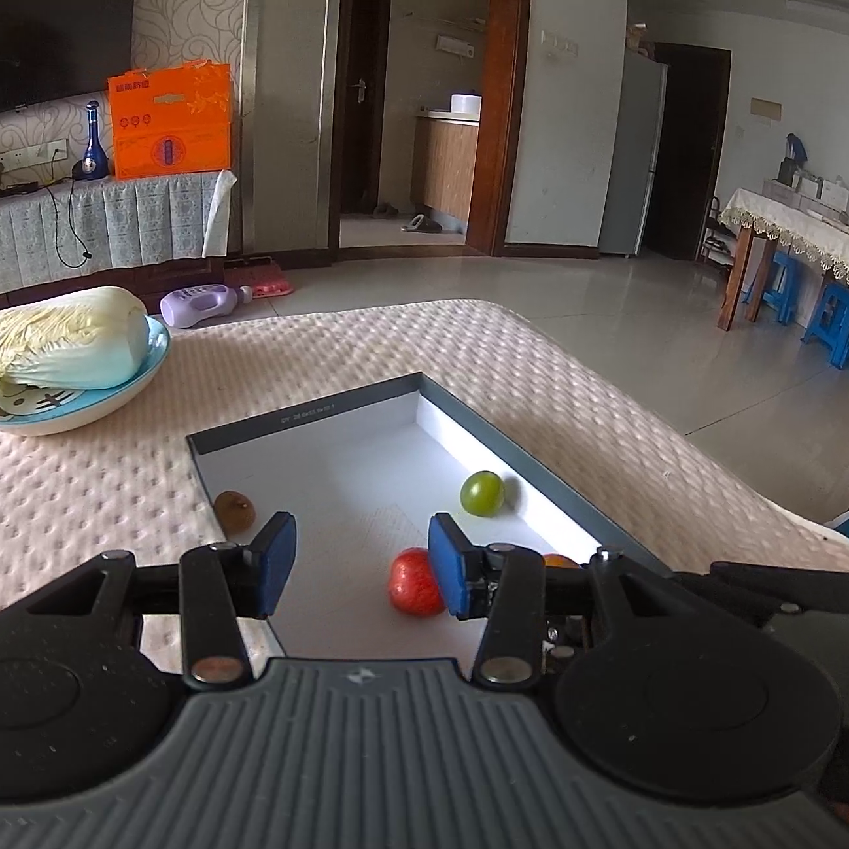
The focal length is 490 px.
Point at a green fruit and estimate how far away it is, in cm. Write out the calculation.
Position in the image: (482, 494)
Edge pixels: (460, 493), (504, 493)
Apparent size = 504 − 460 = 44 px
Real size ≈ 2.7 cm
Depth = focal length × real size ÷ apparent size = 490 × 2.7 ÷ 44 = 30.1 cm
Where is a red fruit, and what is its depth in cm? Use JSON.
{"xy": [413, 589], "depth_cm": 21.4}
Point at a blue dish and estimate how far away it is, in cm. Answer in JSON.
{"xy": [13, 399], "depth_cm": 35.9}
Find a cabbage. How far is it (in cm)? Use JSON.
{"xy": [78, 341], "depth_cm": 33.6}
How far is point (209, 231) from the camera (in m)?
1.525
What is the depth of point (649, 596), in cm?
7.6
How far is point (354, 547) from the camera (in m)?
0.265
